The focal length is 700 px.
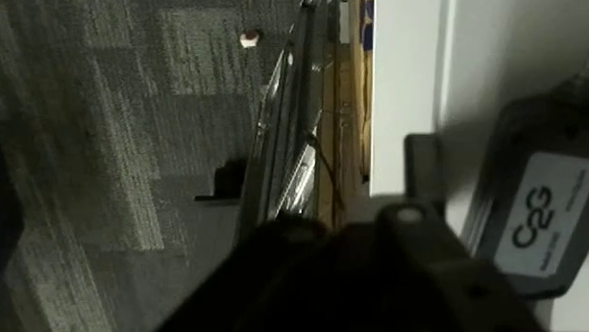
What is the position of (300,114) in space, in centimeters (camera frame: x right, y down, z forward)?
(1.1, -8.0, 109.3)

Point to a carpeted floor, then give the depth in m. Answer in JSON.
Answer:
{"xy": [114, 46], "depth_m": 1.764}

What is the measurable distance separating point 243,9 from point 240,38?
3.10 inches

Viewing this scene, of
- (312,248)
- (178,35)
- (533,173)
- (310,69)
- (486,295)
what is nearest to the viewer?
(486,295)

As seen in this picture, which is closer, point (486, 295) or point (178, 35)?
point (486, 295)

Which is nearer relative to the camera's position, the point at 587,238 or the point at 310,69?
the point at 587,238

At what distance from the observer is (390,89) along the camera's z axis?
519 millimetres

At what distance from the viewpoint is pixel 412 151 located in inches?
6.02

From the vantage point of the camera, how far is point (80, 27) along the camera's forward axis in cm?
173.9

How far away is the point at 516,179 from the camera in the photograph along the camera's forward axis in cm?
14.7

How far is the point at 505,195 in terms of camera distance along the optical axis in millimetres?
150

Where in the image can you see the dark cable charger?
(548, 210)

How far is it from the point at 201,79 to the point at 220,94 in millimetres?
61

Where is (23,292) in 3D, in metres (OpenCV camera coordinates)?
(-0.795, 0.375, 2.276)

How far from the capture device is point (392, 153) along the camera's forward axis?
553mm

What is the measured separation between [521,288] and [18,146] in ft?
6.38

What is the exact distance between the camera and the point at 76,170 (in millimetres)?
1991

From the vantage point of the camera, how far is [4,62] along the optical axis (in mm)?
1809

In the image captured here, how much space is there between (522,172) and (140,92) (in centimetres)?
175.3
